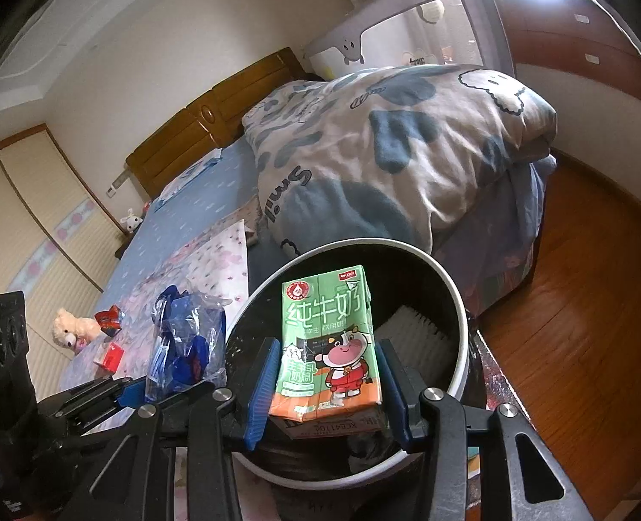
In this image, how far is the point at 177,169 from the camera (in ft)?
6.57

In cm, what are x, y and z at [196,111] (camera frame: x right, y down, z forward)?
(-104.0, -126.9, 178.5)

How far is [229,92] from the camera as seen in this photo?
1.77 metres

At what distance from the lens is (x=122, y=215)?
6.818 feet

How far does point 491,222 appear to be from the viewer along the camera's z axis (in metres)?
0.42

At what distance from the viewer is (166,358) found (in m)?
0.12

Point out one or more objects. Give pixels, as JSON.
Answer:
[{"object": "cream wall", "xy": [148, 60]}]

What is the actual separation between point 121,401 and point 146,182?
2532 mm

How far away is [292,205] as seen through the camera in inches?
15.98

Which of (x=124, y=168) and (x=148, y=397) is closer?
(x=148, y=397)

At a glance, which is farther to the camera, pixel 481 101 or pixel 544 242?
pixel 544 242

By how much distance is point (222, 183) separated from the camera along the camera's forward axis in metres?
1.09

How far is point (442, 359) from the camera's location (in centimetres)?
18.7

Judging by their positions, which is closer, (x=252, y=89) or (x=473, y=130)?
(x=473, y=130)

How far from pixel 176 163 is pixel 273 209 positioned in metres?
2.10

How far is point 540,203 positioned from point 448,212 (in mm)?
337

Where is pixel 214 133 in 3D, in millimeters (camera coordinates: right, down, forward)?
(-901, -1095, 1935)

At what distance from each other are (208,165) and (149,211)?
0.69 meters
